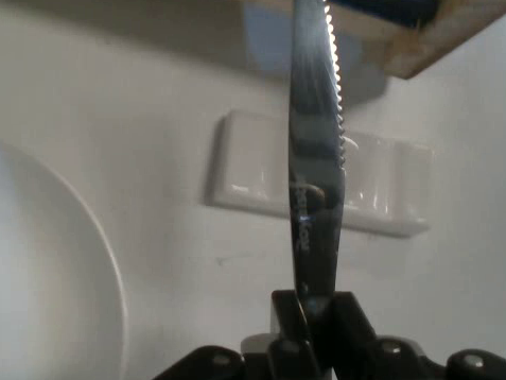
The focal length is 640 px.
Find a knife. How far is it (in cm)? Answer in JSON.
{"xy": [316, 132], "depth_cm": 17.7}
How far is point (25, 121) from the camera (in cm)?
30.4
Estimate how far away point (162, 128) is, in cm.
31.1
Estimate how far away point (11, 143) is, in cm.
27.6
